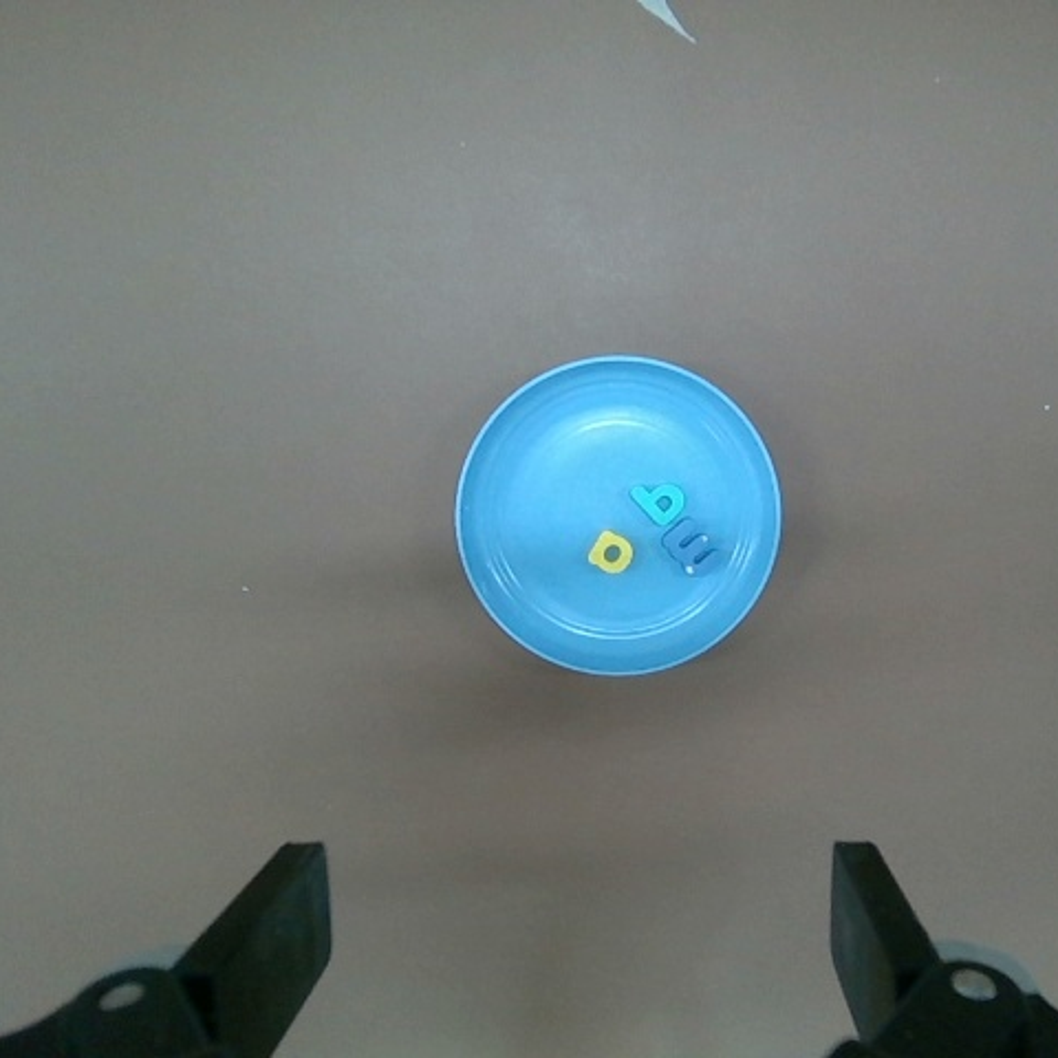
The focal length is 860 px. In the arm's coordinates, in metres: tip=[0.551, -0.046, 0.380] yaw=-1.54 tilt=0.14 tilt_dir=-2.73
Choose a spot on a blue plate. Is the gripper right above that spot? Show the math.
Blue plate: at (618, 508)
Where the gripper would land: (588, 505)
Offset right in the picture ≈ 0.018 m
Offset up in the picture ≈ -0.002 m
Picture right, in the arm's axes = (cos(yaw), sin(yaw)) = (cos(-1.54), sin(-1.54)) = (0.031, -1.000)
Picture up, in the arm's axes = (-sin(yaw), cos(yaw)) = (1.000, 0.031)
Move = offset right × picture right + offset up × picture up = 0.018 × (0.031, -1.000) + (-0.002) × (1.000, 0.031) = (-0.001, -0.018) m
New position = tip + move = (0.551, -0.046) + (-0.001, -0.018) = (0.550, -0.064) m
Length of the move = √((-0.001)² + (-0.018)²) = 0.018 m
Lined up (within 0.02 m)? 0.018 < 0.02, so yes
